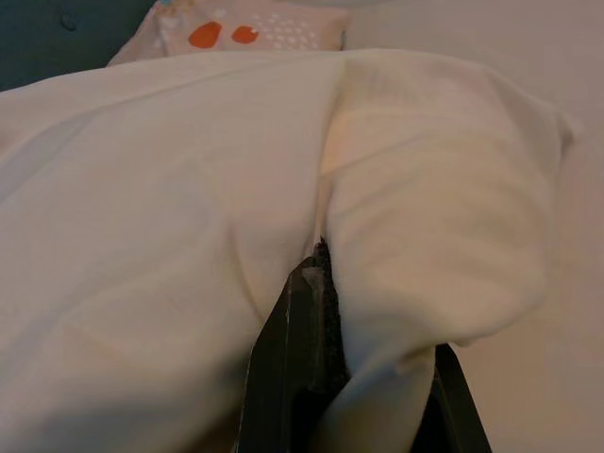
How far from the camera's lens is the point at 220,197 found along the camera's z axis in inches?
4.07

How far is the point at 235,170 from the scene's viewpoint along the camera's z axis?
0.11m

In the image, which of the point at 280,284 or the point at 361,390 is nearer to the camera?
the point at 361,390

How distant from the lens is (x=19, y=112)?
146 millimetres

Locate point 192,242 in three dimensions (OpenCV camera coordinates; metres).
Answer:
(-0.026, 0.005, 0.093)

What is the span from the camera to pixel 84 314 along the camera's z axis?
0.08 metres

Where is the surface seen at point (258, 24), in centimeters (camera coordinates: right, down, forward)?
(-7.2, -32.7, 63.8)

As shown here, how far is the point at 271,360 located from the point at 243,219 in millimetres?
44

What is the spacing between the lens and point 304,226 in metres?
0.10

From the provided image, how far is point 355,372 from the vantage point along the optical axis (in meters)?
0.06

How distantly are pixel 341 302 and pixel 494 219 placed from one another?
4.5cm

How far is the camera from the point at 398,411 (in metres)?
0.06

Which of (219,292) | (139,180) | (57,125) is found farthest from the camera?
(57,125)

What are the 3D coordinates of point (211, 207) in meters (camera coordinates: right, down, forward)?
(-0.024, -0.003, 0.101)

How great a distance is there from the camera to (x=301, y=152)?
0.12 m

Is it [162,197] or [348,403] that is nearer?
[348,403]

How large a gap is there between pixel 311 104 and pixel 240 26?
0.58 meters

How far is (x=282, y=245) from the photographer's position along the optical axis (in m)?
0.10

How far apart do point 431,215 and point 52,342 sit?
81mm

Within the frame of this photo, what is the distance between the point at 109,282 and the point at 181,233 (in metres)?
0.02

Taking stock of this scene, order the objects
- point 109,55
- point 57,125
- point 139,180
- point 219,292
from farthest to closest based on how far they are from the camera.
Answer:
1. point 109,55
2. point 57,125
3. point 139,180
4. point 219,292

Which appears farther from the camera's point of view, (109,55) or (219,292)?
(109,55)

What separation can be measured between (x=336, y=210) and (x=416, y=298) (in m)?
0.03
